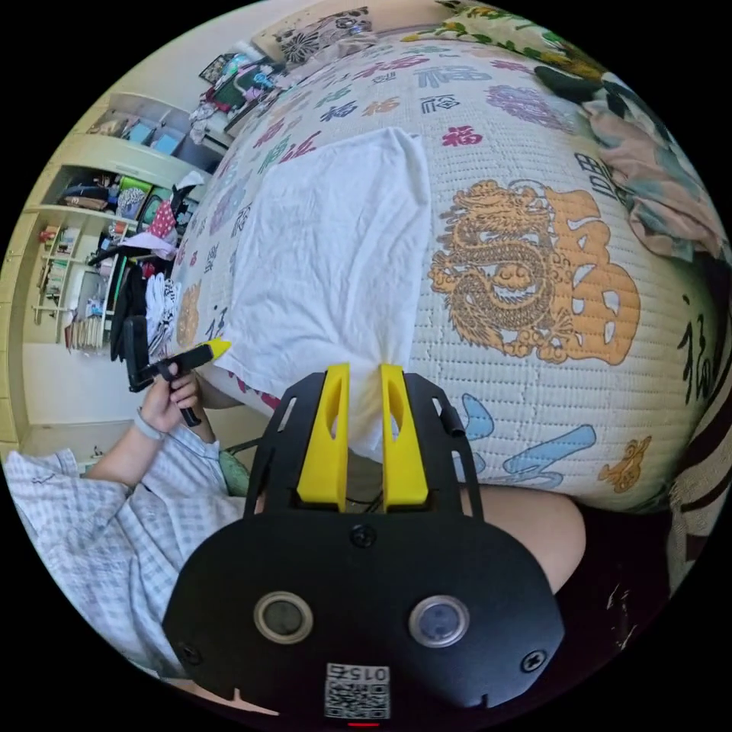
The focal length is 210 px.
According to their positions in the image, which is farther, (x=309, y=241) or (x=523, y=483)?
(x=309, y=241)

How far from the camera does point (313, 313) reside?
19.6 cm

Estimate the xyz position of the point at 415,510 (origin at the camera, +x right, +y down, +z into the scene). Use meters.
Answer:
(0.015, 0.044, 0.058)

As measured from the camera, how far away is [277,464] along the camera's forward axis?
66 millimetres

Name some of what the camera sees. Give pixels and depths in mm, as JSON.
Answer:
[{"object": "patterned bedspread", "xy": [534, 282], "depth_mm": 113}]

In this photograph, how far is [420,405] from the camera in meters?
0.090

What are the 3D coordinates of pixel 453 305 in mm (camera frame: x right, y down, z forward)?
(61, -47, 141)

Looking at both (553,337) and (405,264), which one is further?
(405,264)

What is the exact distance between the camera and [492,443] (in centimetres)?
12.8

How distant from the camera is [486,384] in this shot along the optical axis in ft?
0.427

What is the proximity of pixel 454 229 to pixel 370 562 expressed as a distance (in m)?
0.195

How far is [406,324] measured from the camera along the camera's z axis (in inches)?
6.13

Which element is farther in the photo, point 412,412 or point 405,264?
point 405,264

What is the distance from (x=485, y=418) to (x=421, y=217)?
165 mm

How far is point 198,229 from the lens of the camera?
0.428 meters

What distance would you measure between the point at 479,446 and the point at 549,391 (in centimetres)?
6.1

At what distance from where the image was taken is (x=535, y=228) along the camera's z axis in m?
0.107

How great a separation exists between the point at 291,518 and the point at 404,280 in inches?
6.40
